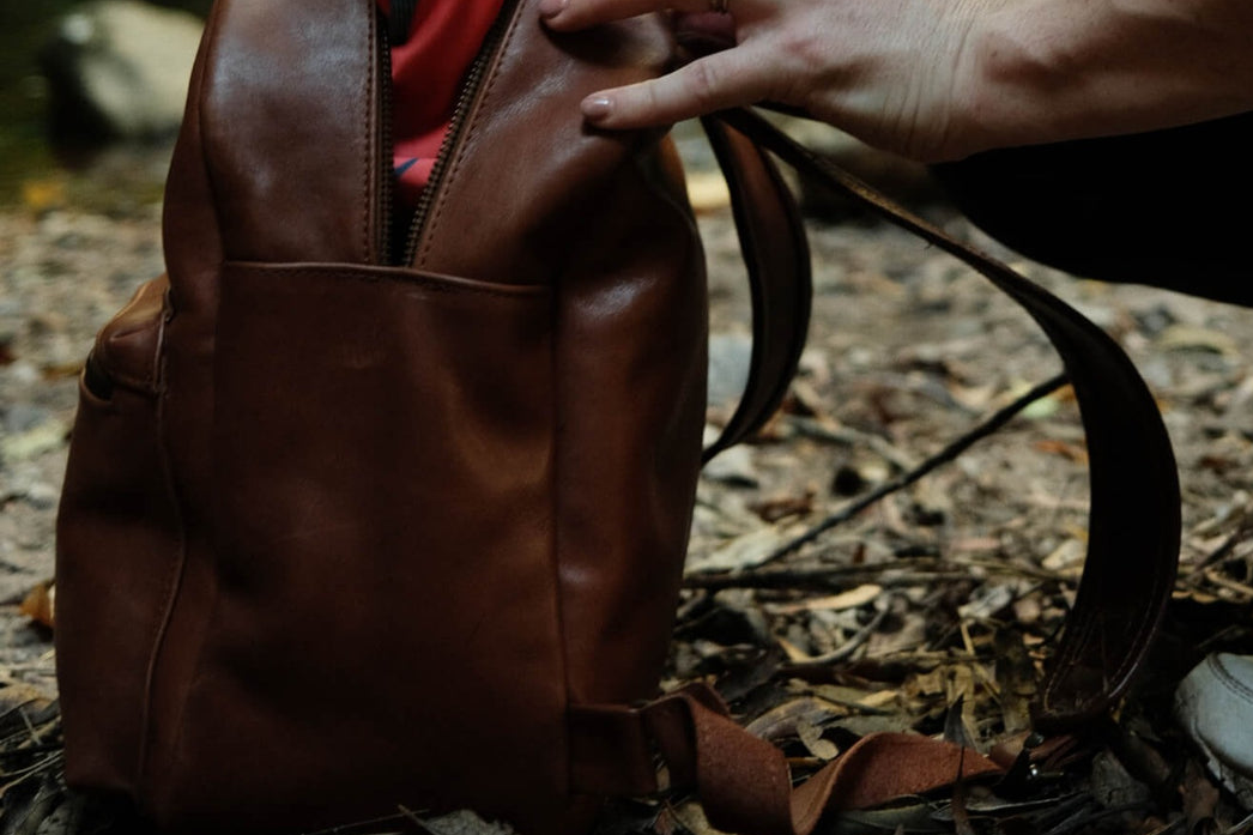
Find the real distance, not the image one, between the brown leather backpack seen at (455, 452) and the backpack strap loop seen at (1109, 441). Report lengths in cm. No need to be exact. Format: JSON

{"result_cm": 29}

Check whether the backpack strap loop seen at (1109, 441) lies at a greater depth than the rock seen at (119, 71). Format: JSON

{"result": false}

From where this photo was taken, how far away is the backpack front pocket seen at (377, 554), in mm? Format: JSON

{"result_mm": 857}

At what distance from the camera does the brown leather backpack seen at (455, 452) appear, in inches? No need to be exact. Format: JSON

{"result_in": 34}

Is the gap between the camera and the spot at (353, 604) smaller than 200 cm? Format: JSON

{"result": true}

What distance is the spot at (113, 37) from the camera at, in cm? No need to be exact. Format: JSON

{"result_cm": 231}

